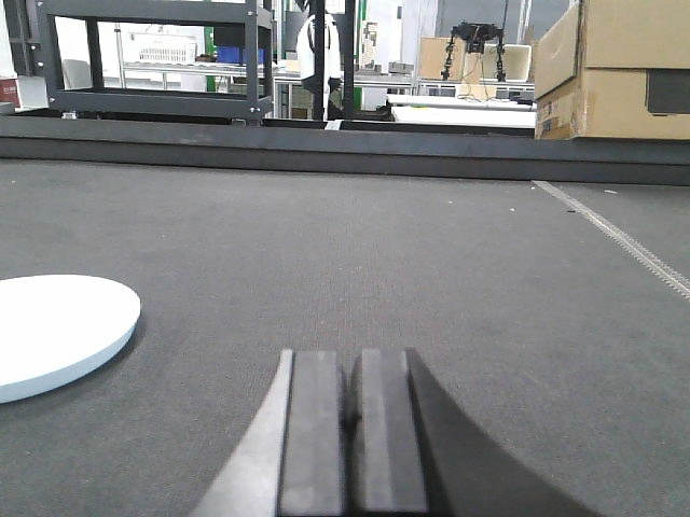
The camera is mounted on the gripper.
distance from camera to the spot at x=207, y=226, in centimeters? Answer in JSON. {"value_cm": 72.6}
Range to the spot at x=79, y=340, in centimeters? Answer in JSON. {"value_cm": 40.5}
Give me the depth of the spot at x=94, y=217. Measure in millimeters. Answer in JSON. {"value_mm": 743}
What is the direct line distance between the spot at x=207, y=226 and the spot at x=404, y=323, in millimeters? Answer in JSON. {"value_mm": 355}
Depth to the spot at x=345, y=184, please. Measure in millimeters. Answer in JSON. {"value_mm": 1000}
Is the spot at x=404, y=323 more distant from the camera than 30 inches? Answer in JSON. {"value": false}
